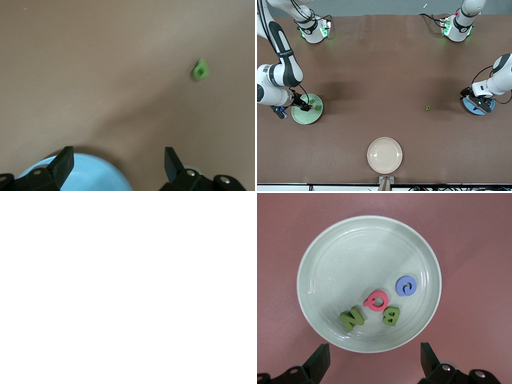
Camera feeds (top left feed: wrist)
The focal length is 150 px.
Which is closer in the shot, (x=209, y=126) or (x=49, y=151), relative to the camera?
(x=49, y=151)

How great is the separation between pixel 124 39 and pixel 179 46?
101 mm

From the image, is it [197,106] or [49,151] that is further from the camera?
[197,106]

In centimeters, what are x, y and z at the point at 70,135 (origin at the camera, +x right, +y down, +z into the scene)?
(-9.9, 6.6, 26.3)

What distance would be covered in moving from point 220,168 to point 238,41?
239 mm

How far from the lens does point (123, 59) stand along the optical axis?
0.272 m

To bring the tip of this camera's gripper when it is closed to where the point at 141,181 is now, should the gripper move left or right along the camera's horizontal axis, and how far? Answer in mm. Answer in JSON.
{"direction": "right", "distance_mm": 33}

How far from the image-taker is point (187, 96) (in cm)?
27.9

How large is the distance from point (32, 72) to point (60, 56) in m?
0.053

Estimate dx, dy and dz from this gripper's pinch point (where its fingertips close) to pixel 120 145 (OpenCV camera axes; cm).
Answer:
(-0.4, 2.2, 10.4)

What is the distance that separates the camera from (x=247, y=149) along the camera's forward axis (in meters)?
0.286

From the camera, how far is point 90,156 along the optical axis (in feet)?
0.787

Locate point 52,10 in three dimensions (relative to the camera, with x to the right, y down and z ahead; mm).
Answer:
(-131, -150, 264)

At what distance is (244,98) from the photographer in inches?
11.31

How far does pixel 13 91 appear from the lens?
0.257 m

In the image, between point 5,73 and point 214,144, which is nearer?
point 5,73

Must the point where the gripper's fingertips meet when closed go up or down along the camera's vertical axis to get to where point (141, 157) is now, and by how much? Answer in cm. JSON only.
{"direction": "down", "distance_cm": 4.5}

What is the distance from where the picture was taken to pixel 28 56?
0.260 meters

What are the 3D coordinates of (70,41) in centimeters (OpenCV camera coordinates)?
(-9.9, -9.6, 26.5)

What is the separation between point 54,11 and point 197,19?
0.255 metres

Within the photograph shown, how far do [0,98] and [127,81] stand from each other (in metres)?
0.215

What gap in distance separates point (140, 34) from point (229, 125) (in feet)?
0.769

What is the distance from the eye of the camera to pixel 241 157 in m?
0.285

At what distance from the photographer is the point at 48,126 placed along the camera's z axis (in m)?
0.260

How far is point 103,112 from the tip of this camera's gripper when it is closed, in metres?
0.114
